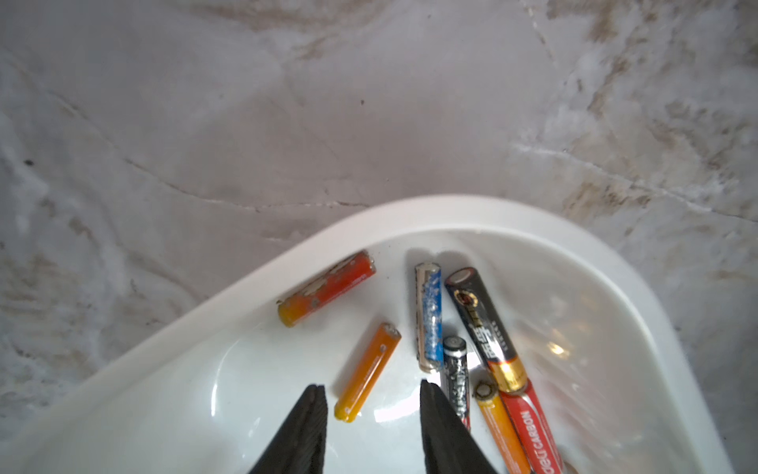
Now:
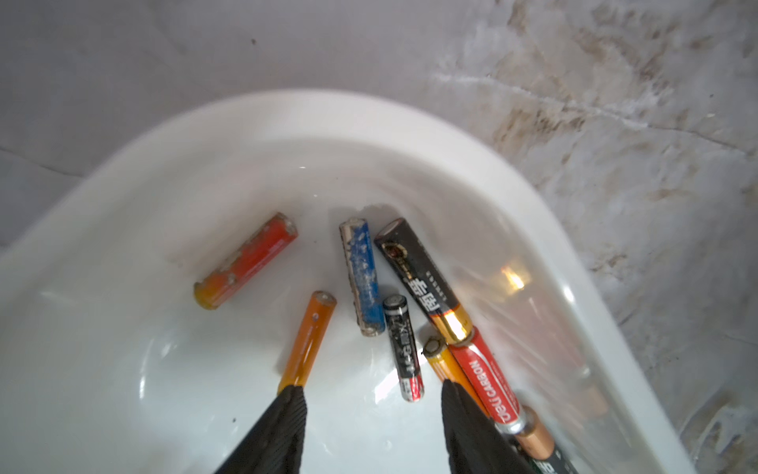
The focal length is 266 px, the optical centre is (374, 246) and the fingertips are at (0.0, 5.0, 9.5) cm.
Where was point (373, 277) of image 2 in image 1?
[439, 318]
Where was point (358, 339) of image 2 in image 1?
[413, 372]
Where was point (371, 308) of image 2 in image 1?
[434, 347]
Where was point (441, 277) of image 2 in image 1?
[503, 327]
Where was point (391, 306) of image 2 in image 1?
[451, 347]
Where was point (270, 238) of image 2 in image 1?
[354, 272]
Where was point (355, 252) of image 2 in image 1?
[428, 294]
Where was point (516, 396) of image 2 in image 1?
[559, 451]
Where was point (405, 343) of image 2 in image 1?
[461, 384]
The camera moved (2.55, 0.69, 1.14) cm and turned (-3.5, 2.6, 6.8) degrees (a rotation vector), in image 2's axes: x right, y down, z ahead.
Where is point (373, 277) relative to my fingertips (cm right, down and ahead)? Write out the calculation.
Match in image 1: (439, 318)
Lens distortion: small
With the camera's turn undone = (439, 318) rotated by (3.5, -2.6, -6.8) degrees = (432, 293)
Shift in x = 432 − 373 = 59 px
Pixels from centre = 432 − 374 = 58 px
Depth = (focal length × move right − pixels from centre × move ahead) / shift = (266 × 2.55 − 58 × 1.14) / 59 = (678.3 − 66.12) / 59 = 612.18 / 59 = 10.4 cm
Right of the camera = (x − centre x) × depth / focal length = (373 − 374) × 10.4 / 266 = 0.0 cm
Down from the camera = (y − centre y) × depth / focal length = (277 − 246) × 10.4 / 266 = 1.2 cm
From the fingertips = (right, down, depth) − fingertips = (0.0, 1.2, 10.4) − (0.0, 5.0, 9.5) = (0.0, -3.8, 0.9) cm
Between the fingers? no
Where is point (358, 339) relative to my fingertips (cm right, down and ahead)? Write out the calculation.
Match in image 1: (413, 372)
Lens distortion: small
With the camera's turn undone = (413, 372) rotated by (3.5, -2.6, -6.8) degrees = (413, 347)
Shift in x = 413 − 358 = 55 px
Pixels from centre = 413 − 374 = 39 px
Depth = (focal length × move right − pixels from centre × move ahead) / shift = (266 × 2.55 − 39 × 1.14) / 55 = (678.3 − 44.46) / 55 = 633.84 / 55 = 11.5 cm
Right of the camera ≈ -0.7 cm
Down from the camera ≈ 3.7 cm
From the fingertips = (right, down, depth) − fingertips = (-0.7, 3.7, 11.5) − (0.0, 5.0, 9.5) = (-0.7, -1.3, 2.0) cm
Between the fingers? no
